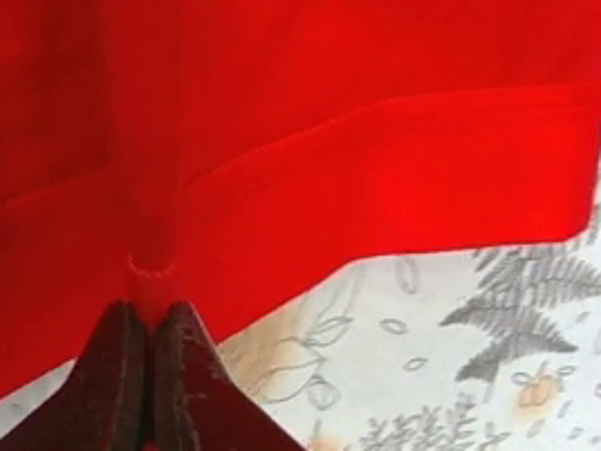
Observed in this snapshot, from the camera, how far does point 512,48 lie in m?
0.209

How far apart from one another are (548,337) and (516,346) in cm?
1.3

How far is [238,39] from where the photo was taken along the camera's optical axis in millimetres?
173

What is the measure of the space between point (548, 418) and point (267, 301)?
12.7cm

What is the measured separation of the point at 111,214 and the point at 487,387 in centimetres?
13.9

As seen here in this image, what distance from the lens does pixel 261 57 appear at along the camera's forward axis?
0.177 m

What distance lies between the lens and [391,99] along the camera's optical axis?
0.201 meters

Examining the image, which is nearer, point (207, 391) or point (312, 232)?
point (207, 391)

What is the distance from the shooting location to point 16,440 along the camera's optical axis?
89 mm

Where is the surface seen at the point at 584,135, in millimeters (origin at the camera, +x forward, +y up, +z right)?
(226, 20, 62)

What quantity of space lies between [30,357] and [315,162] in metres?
0.068

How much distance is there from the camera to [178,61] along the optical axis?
0.547ft

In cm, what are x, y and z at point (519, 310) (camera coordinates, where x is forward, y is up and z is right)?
(27.0, -2.2, 5.7)

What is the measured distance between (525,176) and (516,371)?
73mm

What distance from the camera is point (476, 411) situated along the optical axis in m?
0.272

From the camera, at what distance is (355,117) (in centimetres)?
19.7

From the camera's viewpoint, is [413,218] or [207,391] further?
[413,218]

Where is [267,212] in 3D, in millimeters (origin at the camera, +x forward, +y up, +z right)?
(192, 3, -7)

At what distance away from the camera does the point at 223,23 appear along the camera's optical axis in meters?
0.170

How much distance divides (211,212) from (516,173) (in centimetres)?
7.6
